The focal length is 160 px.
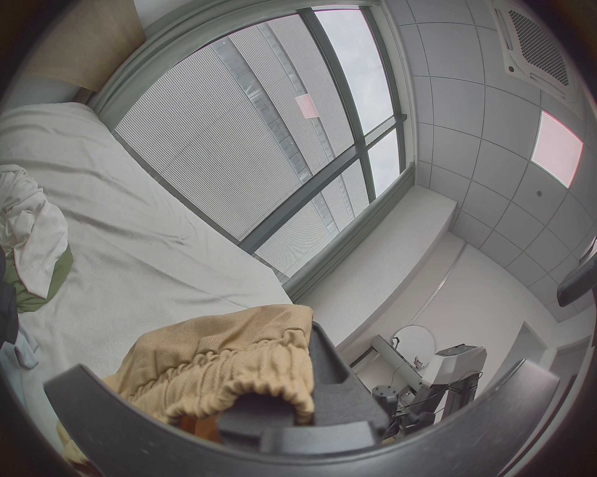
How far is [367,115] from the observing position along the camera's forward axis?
4.735 ft

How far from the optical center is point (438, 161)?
63.78 inches

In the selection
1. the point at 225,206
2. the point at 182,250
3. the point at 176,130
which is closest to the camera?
the point at 182,250

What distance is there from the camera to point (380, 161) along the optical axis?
184.9 centimetres

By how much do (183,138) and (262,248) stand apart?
1.107 m

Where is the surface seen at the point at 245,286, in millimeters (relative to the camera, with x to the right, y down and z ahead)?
(-282, 258, 826)

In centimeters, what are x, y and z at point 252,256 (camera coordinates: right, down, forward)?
(-43.0, 16.8, 149.7)

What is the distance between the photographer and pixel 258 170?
47.57 inches

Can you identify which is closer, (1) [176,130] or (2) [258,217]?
(1) [176,130]

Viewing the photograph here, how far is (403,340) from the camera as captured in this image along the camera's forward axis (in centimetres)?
182.4

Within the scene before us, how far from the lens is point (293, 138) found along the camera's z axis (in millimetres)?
1208

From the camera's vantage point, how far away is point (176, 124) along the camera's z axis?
2.345 ft

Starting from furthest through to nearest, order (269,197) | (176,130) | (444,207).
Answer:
1. (444,207)
2. (269,197)
3. (176,130)

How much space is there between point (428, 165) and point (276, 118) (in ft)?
7.216

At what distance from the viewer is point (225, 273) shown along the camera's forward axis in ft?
2.428

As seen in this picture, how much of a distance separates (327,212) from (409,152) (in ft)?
5.614

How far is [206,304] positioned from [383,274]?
1.940m

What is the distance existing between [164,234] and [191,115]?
81.1 cm

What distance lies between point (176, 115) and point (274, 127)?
0.697 meters

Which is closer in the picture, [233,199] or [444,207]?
[233,199]

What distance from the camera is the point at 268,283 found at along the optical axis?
1.222m

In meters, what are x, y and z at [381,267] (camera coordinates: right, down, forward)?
(1.047, 0.369, 1.883)
